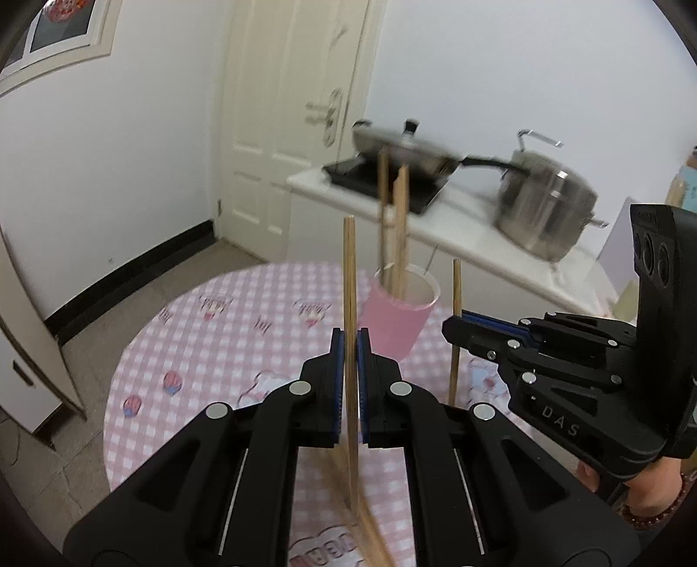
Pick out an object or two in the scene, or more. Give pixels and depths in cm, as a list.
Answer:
- pink checked cloth [244,314]: 36.2 cm
- big silver pot [544,212]: 50.3 cm

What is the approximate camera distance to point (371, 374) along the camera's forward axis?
0.282 ft

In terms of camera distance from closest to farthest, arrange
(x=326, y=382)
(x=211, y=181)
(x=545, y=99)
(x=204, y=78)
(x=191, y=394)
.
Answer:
1. (x=326, y=382)
2. (x=191, y=394)
3. (x=545, y=99)
4. (x=204, y=78)
5. (x=211, y=181)

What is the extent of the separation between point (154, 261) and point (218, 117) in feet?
3.06

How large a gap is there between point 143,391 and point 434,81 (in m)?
1.09

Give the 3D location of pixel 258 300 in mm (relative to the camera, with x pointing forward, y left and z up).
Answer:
(391, 140, -47)

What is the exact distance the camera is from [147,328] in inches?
11.67

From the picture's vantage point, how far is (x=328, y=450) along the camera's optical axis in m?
0.23

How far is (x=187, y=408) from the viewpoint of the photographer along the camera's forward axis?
0.758 feet

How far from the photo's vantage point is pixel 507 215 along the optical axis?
0.59 meters

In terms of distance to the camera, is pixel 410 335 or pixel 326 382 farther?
pixel 410 335

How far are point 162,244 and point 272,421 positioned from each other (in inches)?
67.81

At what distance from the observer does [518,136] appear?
0.54 meters

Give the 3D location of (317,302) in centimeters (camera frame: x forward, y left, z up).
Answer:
(41.1, 5.1, -5.2)

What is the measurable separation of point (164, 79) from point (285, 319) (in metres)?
1.44

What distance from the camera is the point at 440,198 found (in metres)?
0.74

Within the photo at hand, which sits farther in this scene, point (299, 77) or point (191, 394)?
point (299, 77)

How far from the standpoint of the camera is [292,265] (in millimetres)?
475
